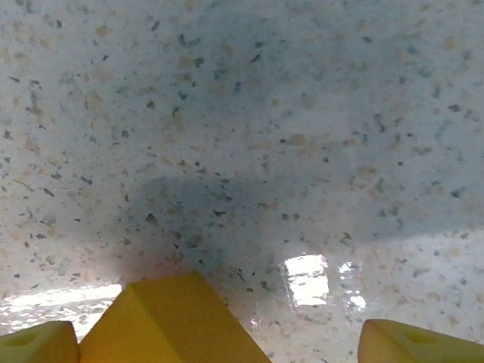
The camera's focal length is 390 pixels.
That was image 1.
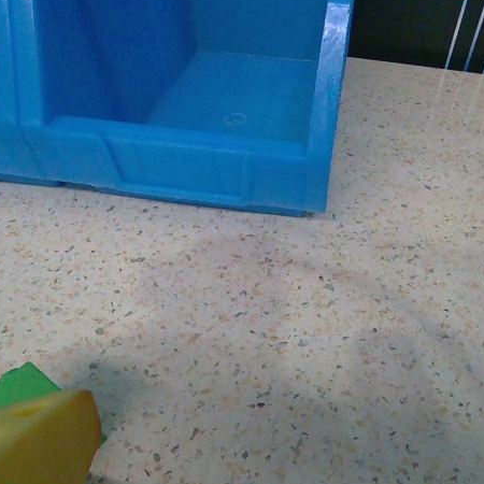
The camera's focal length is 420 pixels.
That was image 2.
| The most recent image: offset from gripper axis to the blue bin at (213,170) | 5cm left and 2cm up. |
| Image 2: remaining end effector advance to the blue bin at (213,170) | 14cm. |
